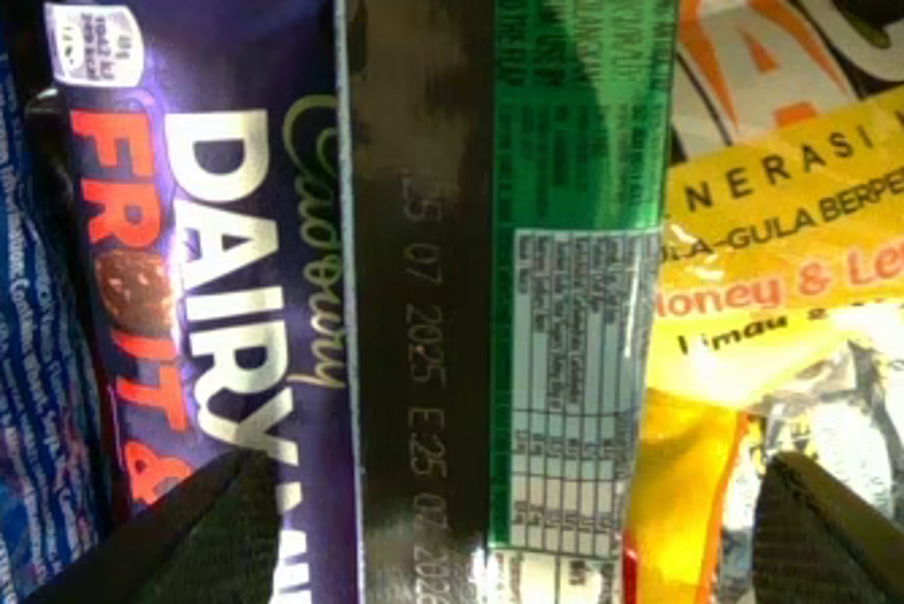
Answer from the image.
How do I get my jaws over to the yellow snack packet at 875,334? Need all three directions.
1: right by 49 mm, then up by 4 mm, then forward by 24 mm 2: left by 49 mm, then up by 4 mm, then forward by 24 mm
1

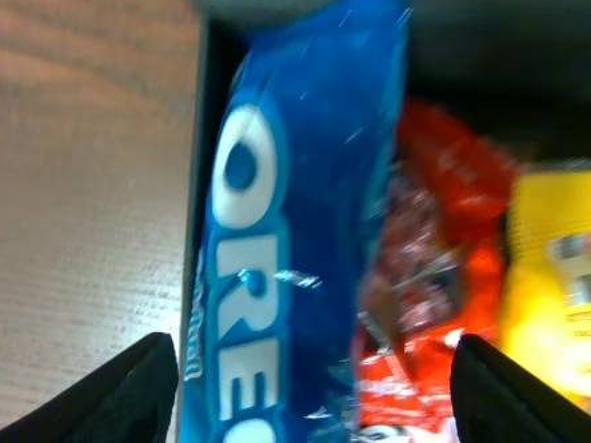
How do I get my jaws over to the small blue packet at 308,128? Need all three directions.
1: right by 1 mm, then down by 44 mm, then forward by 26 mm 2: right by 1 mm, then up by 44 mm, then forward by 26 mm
2

